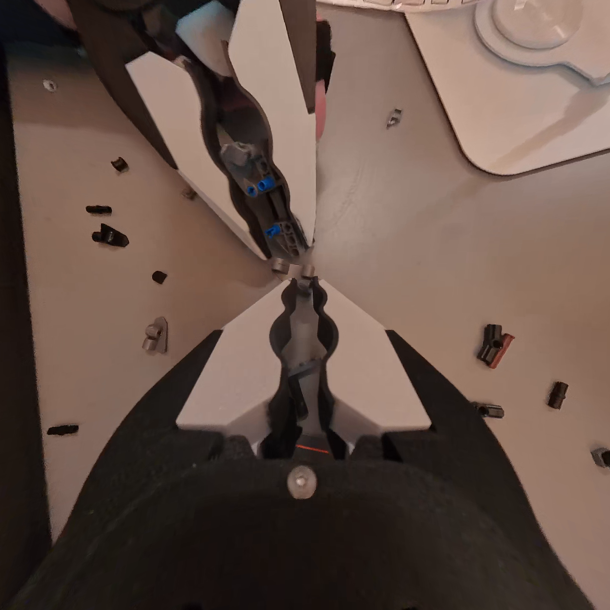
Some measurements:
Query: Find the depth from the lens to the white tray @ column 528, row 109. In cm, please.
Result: 18.4
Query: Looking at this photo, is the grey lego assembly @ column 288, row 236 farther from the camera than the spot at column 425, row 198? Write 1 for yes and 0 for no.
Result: 0
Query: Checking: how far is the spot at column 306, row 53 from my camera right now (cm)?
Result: 10.2
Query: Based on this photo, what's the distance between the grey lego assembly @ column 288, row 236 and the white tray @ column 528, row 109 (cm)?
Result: 20.0
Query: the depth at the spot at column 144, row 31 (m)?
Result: 0.107
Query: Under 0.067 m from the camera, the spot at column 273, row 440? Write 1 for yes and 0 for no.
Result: 0
